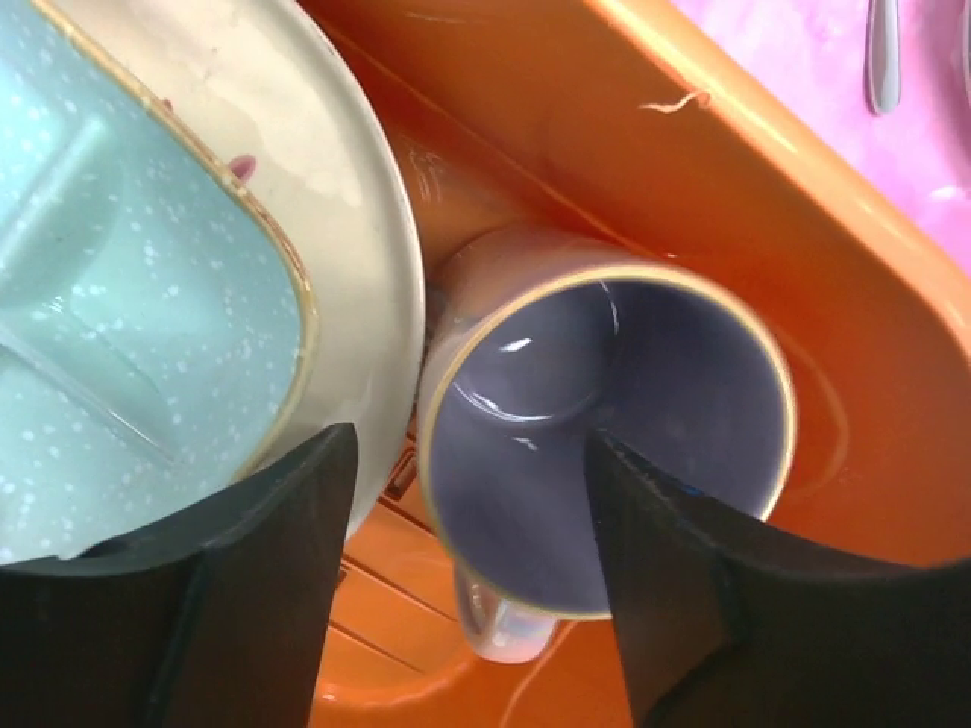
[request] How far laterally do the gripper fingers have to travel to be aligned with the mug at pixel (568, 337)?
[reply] 3.9 cm right, roughly.
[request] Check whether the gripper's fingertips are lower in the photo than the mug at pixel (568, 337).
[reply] Yes.
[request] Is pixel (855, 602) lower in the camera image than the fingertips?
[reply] Yes.
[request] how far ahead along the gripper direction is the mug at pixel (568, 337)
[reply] The mug at pixel (568, 337): 8.1 cm.
